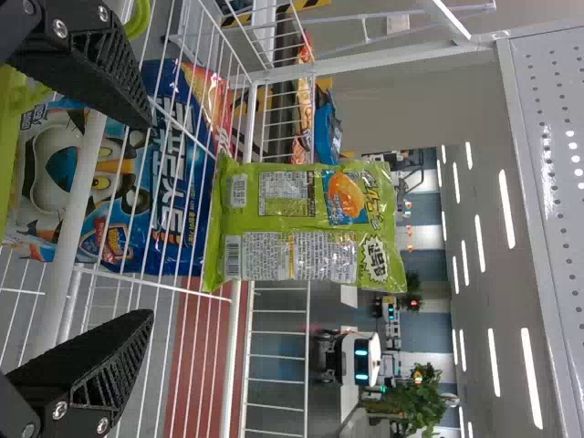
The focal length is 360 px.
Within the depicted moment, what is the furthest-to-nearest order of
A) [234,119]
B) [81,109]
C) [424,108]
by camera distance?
[424,108] > [234,119] > [81,109]

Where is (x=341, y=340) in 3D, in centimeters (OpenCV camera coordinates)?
(53.0, 144.5, 417.6)

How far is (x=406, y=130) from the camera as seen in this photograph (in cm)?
229.9

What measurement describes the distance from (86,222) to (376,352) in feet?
14.111

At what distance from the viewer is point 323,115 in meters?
1.700

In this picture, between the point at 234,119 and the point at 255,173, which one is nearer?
the point at 255,173

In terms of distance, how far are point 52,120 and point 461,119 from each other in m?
2.204

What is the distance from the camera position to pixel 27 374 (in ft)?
0.326

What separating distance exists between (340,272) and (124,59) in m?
0.315

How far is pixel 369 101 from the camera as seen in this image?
2.065m

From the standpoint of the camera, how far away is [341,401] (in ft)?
17.525

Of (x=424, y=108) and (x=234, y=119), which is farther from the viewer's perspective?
(x=424, y=108)

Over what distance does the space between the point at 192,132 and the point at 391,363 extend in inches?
287.69

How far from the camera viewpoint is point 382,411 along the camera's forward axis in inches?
249.90

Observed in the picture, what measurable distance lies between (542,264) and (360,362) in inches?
157.25

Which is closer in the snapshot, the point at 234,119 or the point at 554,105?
the point at 554,105

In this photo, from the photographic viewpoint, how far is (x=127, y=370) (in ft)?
0.421

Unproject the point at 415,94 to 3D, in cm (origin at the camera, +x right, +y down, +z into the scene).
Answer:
(65.7, -67.5, 196.9)

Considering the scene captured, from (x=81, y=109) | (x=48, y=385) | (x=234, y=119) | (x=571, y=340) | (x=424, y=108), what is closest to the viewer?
(x=48, y=385)

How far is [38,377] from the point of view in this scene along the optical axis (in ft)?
0.324

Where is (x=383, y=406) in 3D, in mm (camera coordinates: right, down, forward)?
(1558, 3387, 6358)

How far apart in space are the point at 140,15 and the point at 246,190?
20.9cm

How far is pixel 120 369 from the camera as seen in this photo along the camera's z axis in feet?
0.406
